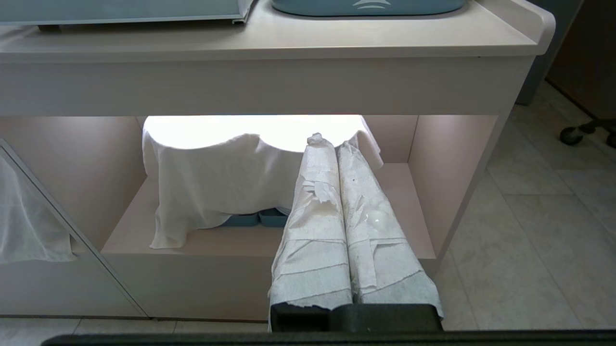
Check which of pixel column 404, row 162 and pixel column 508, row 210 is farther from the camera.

pixel column 508, row 210

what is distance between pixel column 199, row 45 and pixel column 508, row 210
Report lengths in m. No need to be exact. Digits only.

1.39

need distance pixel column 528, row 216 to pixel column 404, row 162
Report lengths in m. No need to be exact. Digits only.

0.72

